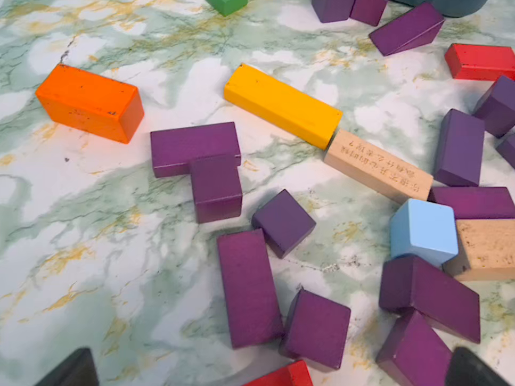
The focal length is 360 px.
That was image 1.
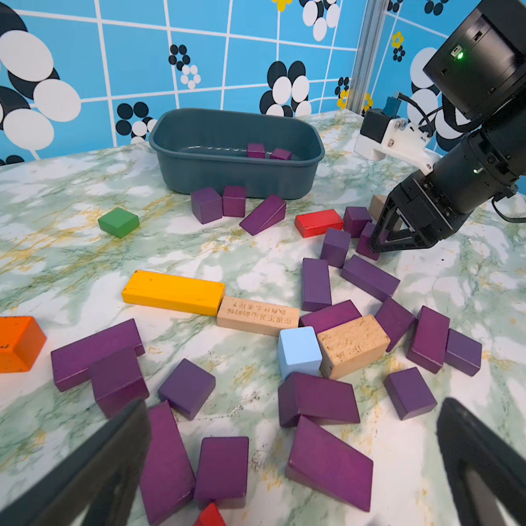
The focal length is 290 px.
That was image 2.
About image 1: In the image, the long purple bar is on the right.
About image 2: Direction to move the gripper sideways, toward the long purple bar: left.
